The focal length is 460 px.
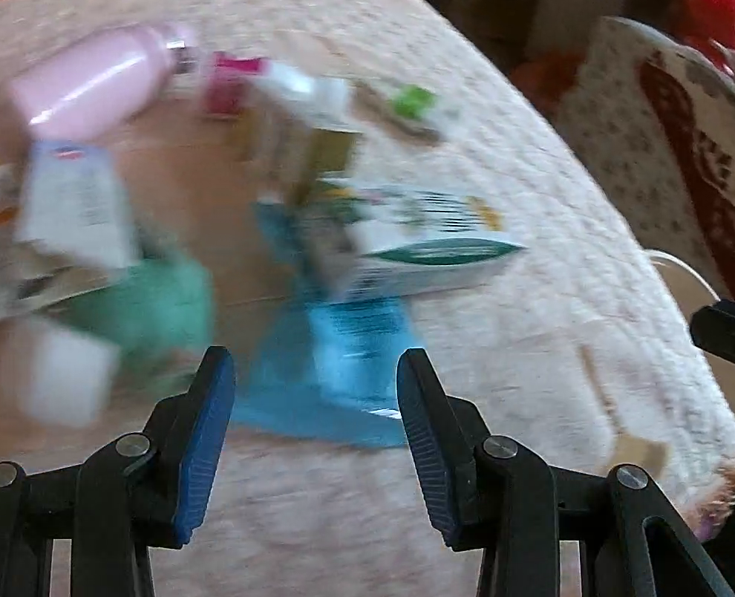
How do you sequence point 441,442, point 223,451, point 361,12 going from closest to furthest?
point 441,442 < point 223,451 < point 361,12

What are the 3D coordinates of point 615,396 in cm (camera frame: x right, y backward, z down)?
(15.5, -25.3, 6.4)

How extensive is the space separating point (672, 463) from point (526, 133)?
0.310 metres

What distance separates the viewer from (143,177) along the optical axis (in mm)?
256

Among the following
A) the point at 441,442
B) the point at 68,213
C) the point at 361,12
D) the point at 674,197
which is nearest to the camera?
the point at 441,442

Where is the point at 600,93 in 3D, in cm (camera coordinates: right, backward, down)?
(54.0, -86.9, -43.9)

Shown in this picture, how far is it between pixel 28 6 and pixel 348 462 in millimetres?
610

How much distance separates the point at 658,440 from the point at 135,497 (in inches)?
11.46

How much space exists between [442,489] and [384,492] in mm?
126

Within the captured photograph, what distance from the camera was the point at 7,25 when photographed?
0.331 m

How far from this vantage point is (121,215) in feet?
0.583

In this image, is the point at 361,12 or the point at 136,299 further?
the point at 361,12

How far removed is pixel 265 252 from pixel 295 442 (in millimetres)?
106

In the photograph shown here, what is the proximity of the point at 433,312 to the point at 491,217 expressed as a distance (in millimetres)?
63

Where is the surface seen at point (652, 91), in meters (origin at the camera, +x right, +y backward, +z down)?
(0.567, -0.699, -0.374)

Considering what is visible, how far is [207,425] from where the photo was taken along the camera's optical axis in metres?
0.089

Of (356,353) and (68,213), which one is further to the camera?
(356,353)

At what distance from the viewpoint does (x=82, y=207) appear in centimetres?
16.9

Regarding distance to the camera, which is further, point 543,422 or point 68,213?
point 543,422

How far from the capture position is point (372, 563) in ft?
0.575

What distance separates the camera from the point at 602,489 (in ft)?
0.251

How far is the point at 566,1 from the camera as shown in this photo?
1.266 m

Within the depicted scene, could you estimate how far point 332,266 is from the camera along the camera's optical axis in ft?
0.652
